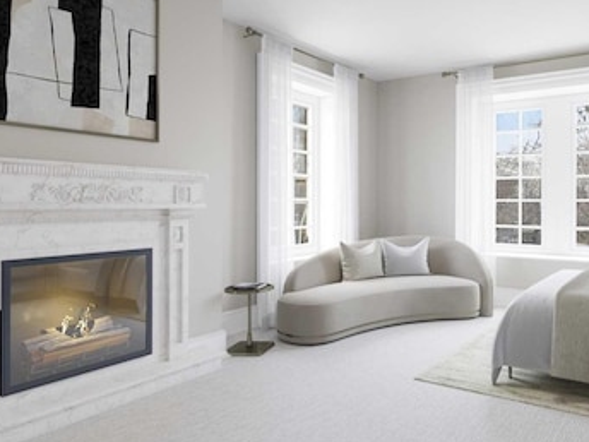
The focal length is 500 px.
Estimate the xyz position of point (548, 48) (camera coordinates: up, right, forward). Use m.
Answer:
(1.74, 2.58, 4.67)

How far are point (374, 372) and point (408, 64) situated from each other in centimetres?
357

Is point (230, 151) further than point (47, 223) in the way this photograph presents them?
Yes

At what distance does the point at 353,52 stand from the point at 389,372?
328cm

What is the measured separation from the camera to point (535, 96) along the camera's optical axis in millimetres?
5193

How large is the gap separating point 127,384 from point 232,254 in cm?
159

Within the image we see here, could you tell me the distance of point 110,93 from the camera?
10.8 feet

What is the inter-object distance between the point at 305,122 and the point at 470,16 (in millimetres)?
2169

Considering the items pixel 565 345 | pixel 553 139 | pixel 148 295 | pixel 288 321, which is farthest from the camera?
pixel 553 139

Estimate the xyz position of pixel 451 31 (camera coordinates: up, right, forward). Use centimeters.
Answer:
(174, 145, 437)

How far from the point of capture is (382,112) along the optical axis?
635cm

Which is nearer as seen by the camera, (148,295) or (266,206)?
(148,295)

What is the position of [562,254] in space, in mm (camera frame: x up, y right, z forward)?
(-368, 2930, 5104)

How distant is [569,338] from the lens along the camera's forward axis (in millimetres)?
2778

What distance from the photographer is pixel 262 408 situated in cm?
299

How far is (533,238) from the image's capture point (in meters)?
5.33

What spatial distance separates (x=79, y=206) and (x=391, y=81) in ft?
14.3

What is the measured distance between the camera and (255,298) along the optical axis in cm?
469

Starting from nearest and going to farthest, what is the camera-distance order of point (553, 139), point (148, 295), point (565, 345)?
point (565, 345) → point (148, 295) → point (553, 139)

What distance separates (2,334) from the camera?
284 cm

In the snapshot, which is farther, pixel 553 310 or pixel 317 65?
pixel 317 65

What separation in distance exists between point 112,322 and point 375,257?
264cm

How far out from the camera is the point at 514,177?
17.9ft
